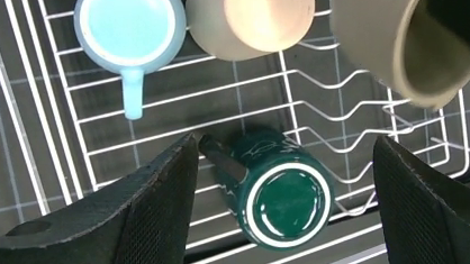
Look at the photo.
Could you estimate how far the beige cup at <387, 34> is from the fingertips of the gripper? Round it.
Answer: 6 cm
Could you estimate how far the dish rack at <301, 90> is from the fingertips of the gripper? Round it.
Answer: 31 cm
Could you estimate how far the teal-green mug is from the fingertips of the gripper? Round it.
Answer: 20 cm
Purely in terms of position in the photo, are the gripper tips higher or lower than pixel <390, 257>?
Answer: higher
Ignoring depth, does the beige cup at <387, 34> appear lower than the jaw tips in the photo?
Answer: no
